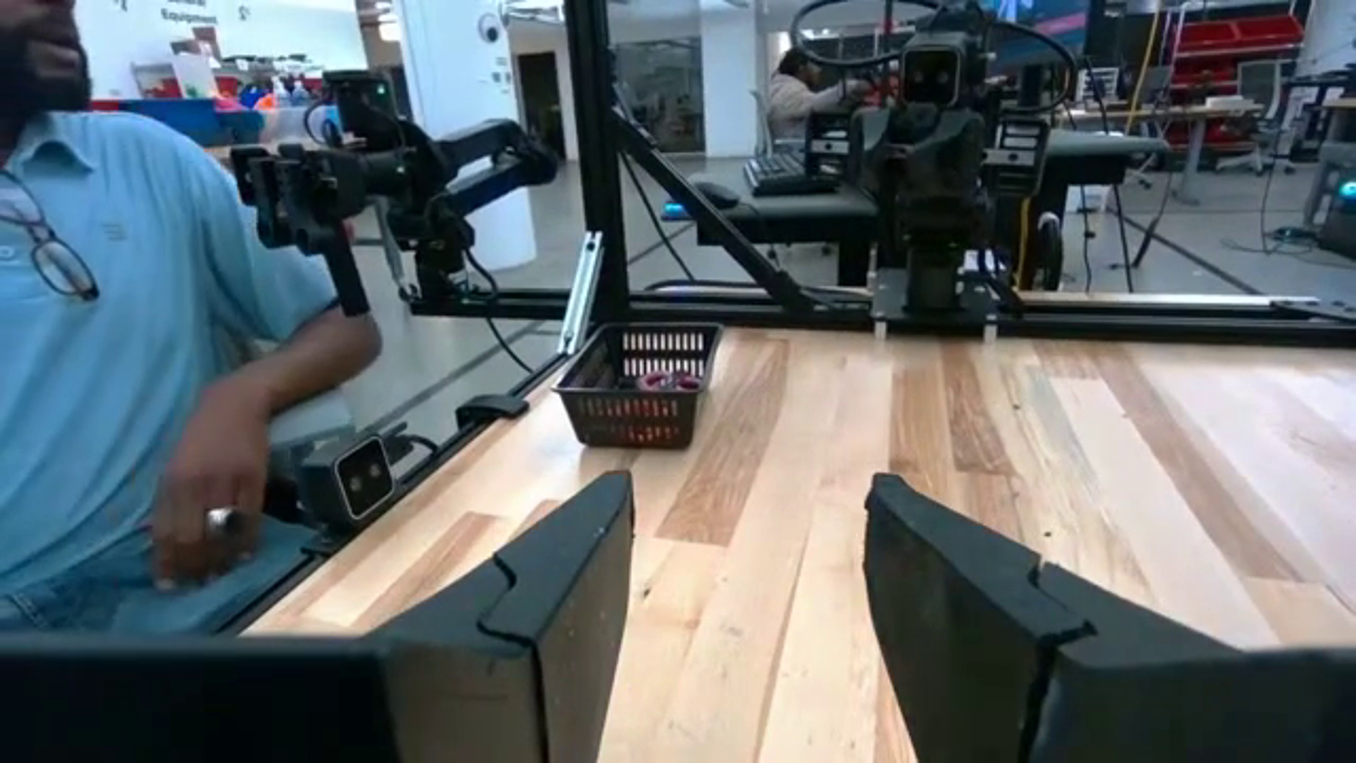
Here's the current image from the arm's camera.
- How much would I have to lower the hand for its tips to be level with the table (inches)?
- About 7.4 inches
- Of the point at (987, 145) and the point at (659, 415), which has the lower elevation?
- The point at (659, 415)
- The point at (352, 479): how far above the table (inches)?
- About 1.4 inches
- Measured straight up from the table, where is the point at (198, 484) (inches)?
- About 1.0 inches
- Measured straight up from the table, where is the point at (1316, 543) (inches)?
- About 0.0 inches
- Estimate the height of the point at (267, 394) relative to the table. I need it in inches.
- About 1.9 inches
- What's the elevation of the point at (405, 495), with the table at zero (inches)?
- About 0.0 inches
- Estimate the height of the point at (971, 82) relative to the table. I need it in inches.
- About 9.5 inches
